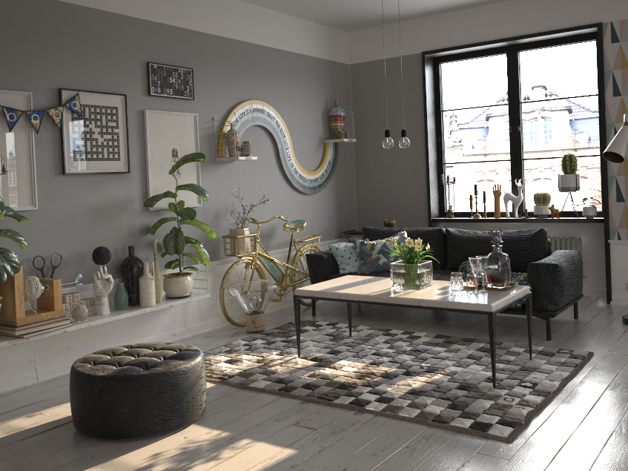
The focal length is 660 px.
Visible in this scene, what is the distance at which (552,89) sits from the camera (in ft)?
118

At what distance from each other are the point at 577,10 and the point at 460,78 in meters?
34.1

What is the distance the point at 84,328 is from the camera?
15.6 ft

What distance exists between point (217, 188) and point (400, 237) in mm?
1756

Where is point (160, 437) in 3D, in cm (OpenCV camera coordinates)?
(-78, 103, 341)

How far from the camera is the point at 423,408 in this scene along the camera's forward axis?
11.9 ft

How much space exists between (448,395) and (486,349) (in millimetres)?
1084

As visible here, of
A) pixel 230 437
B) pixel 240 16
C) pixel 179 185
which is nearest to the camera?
pixel 230 437

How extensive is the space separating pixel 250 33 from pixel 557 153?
33.2 meters

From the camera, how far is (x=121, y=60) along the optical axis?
495 centimetres

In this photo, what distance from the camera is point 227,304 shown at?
5994mm

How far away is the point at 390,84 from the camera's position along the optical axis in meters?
7.38

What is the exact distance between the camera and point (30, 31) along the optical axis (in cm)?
433

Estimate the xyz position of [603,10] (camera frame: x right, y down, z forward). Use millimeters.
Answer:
(2699, -2091, 6043)

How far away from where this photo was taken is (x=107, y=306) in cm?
468

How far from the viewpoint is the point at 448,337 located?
516 centimetres

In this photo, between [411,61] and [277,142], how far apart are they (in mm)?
1887

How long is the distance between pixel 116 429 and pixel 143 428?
14cm

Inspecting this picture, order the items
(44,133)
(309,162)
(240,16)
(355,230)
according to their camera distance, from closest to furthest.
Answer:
(44,133), (240,16), (309,162), (355,230)

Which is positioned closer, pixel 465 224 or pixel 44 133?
pixel 44 133

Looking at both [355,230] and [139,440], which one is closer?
[139,440]

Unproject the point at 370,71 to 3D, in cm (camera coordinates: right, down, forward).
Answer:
(65, -190, 751)

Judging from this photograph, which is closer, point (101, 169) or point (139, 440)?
point (139, 440)
